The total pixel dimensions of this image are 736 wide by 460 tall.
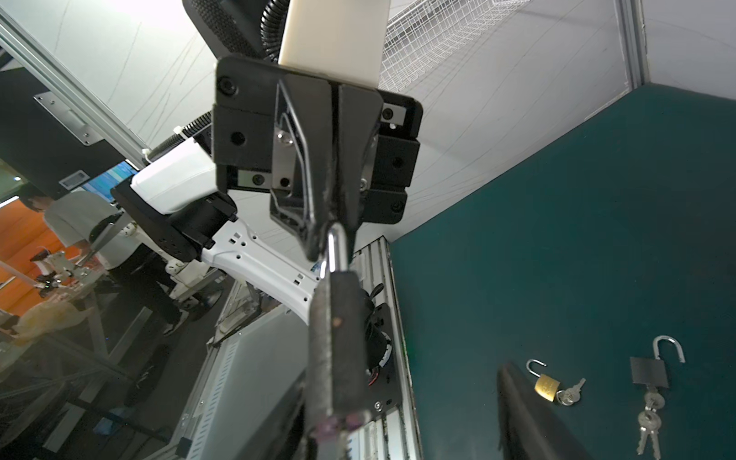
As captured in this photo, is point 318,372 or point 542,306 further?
point 542,306

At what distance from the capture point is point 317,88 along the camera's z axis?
133mm

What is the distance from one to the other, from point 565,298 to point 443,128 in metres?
0.43

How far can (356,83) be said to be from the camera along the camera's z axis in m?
0.15

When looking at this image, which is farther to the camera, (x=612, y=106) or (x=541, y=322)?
(x=612, y=106)

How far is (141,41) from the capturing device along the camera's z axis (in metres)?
0.60

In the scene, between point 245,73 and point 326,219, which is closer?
point 326,219

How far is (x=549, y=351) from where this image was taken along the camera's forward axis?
15.82 inches

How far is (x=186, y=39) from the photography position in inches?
23.49

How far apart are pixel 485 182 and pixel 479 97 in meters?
0.20

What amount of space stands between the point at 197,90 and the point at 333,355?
28.45 inches

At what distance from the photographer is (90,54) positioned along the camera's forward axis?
613mm

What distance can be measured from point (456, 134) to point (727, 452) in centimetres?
61.4

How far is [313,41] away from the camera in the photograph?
135mm

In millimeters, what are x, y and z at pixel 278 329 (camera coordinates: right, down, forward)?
(-214, 230, 839)

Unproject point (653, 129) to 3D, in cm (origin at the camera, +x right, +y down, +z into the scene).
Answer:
(56.2, -18.4, 52.2)

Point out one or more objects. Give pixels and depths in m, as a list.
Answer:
- grey padlock (335, 342): 0.068 m

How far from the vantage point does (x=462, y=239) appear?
64.8 centimetres
